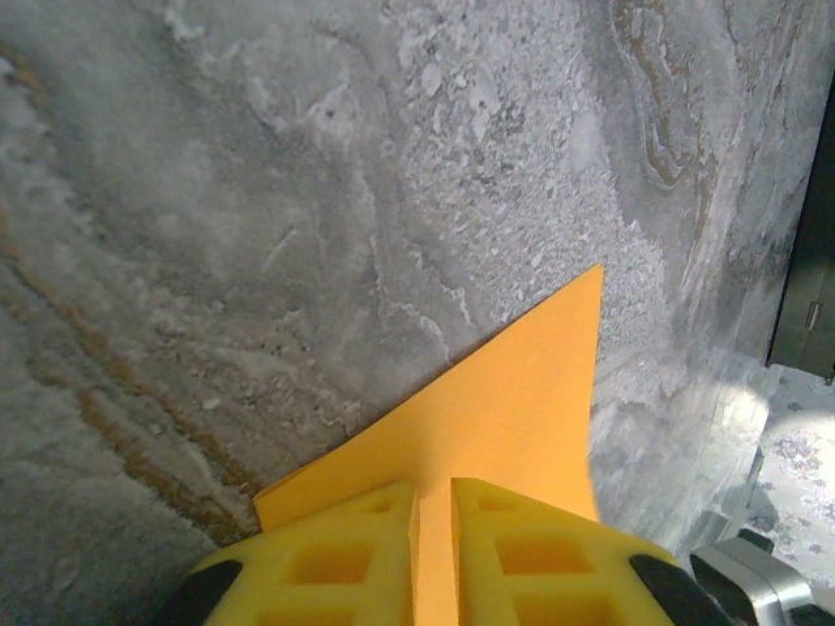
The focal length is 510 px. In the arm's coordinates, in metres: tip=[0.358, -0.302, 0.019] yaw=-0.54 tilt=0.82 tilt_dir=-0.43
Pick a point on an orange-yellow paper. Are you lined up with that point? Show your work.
Orange-yellow paper: at (502, 420)
Where the gripper would land if lowered straight down: (414, 495)
Error right in the picture ≈ 0.027 m
Error up in the picture ≈ 0.004 m
Picture right, in the arm's axes = (cos(yaw), sin(yaw)) = (cos(-0.54), sin(-0.54)) = (0.858, -0.514)
Picture up, in the arm's axes = (-sin(yaw), cos(yaw)) = (0.514, 0.858)
Move = error right × picture right + error up × picture up = 0.027 × (0.858, -0.514) + 0.004 × (0.514, 0.858) = (0.025, -0.010) m
Target = tip + move = (0.358, -0.302) + (0.025, -0.010) = (0.383, -0.312) m
Length of the move = √(0.025² + (-0.010)²) = 0.027 m
Lined up (within 0.02 m)? 0.027 ≥ 0.02, so no
